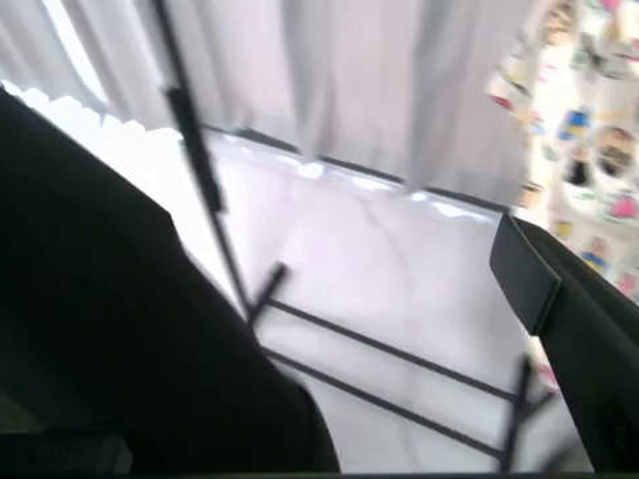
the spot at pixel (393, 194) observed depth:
1.52 m
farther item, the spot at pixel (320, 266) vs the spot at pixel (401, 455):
The spot at pixel (320, 266)
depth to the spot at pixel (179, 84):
0.66 m
